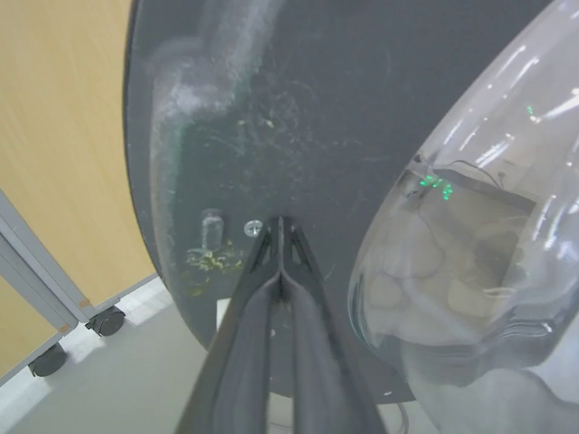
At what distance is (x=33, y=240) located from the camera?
44.9 cm

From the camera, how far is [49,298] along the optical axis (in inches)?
20.22

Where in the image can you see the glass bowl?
[537, 211]

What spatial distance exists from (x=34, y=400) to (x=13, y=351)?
0.12 m

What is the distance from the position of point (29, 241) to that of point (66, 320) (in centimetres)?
21.4

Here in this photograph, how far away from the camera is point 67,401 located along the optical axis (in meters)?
0.54

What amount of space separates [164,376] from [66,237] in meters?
0.32

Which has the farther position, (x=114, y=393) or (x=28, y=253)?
(x=114, y=393)

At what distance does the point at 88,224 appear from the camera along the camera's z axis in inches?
19.81

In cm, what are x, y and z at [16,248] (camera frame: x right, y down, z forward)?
(-42.0, 4.9, 43.4)

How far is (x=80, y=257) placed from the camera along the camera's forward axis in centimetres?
51.8

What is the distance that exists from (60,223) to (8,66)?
0.781 ft

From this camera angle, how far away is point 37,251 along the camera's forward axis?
1.507ft

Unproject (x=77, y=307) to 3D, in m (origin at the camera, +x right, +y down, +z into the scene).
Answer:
(-0.422, 0.181, 0.574)

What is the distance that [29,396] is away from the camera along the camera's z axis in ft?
1.79

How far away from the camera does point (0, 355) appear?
1.610 feet
